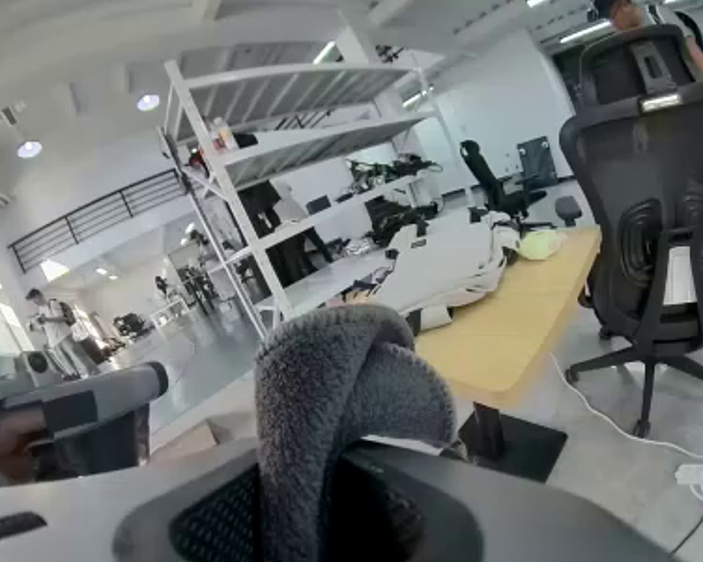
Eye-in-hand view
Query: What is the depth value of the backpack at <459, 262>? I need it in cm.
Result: ~61.8 centimeters.
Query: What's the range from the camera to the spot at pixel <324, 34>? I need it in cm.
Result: ~233.6 centimeters.
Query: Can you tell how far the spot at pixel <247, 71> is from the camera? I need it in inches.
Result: ~48.8 inches.
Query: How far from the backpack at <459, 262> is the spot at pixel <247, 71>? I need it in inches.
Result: ~56.9 inches.
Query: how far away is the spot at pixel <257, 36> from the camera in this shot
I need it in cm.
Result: ~194.7 centimeters.
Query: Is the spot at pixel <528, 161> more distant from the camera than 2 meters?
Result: Yes.
